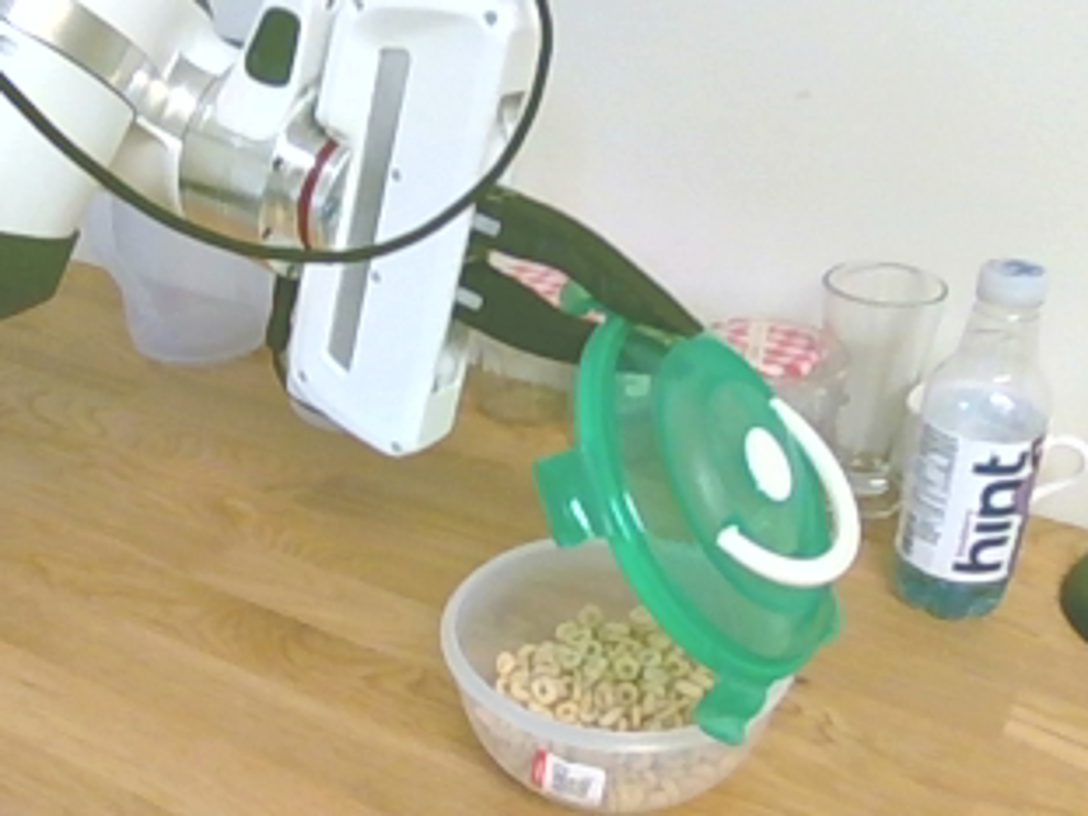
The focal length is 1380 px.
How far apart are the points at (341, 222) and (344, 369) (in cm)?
6.5
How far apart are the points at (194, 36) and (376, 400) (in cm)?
17.0
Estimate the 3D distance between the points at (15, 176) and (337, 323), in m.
0.149
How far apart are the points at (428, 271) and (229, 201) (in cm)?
8.9
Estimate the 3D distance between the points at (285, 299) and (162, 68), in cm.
11.4
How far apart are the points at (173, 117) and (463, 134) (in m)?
0.130
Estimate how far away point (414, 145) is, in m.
0.546
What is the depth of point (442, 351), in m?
0.611
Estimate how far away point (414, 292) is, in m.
0.571
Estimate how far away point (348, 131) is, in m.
0.560
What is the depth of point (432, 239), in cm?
55.7
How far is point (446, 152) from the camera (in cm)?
53.9
